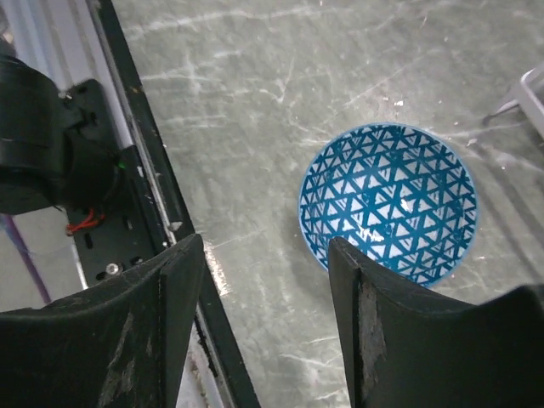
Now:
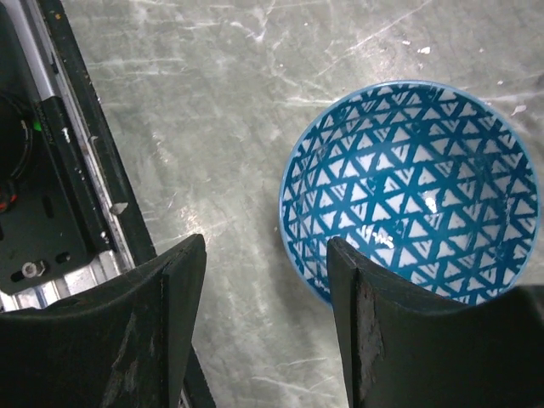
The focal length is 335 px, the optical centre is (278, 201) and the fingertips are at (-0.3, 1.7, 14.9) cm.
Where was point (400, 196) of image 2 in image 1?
[387, 206]
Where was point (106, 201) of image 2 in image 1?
[165, 221]
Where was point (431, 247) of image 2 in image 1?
[412, 242]
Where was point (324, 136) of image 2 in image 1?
[327, 162]
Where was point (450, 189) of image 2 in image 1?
[422, 198]
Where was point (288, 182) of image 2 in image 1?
[304, 192]
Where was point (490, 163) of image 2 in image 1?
[444, 176]
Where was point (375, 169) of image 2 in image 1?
[367, 187]
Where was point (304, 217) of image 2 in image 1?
[316, 220]
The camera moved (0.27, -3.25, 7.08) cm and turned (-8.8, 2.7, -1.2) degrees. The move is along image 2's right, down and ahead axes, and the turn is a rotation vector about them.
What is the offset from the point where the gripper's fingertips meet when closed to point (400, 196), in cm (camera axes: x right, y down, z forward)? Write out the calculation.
In image 1: (387, 206)
Lens distortion: small
Without the rotation = (387, 206) rotated by (8.8, -2.7, 1.2) degrees = (371, 157)
Disparity in y = 157 − 196 = -39 px
Pixels from centre = 157 − 201 = -44 px
Depth = (focal length × move down − pixels from centre × move ahead) ÷ disparity = (335 × (-3.25) − (-44) × 7.08) ÷ (-39) = (-1088.75 − (-311.52)) ÷ (-39) = -777.23 ÷ (-39) = 19.9 cm
Right of the camera = (x − centre x) × depth ÷ focal length = (400 − 278) × 19.9 ÷ 335 = 7.2 cm
Down from the camera = (y − centre y) × depth ÷ focal length = (196 − 201) × 19.9 ÷ 335 = -0.3 cm
From the fingertips = (right, down, depth) − fingertips = (7.2, -0.3, 19.9) − (-0.3, 1.7, 14.9) = (7.5, -2.0, 5.0) cm
Would the fingertips close on that exact spot? no
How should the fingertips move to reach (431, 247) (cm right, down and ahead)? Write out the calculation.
In image 1: (412, 242)
Lens distortion: small
Without the rotation = (412, 242) rotated by (8.8, -2.7, 1.2) degrees = (393, 193)
Disparity in y = 193 − 247 = -54 px
Pixels from centre = 193 − 201 = -8 px
Depth = (focal length × move down − pixels from centre × move ahead) ÷ disparity = (335 × (-3.25) − (-8) × 7.08) ÷ (-54) = (-1088.75 − (-56.64)) ÷ (-54) = -1032.11 ÷ (-54) = 19.1 cm
Right of the camera = (x − centre x) × depth ÷ focal length = (431 − 278) × 19.1 ÷ 335 = 8.7 cm
Down from the camera = (y − centre y) × depth ÷ focal length = (247 − 201) × 19.1 ÷ 335 = 2.6 cm
From the fingertips = (right, down, depth) − fingertips = (8.7, 2.6, 19.1) − (-0.3, 1.7, 14.9) = (9.0, 0.9, 4.2) cm
Would the fingertips close on that exact spot? no
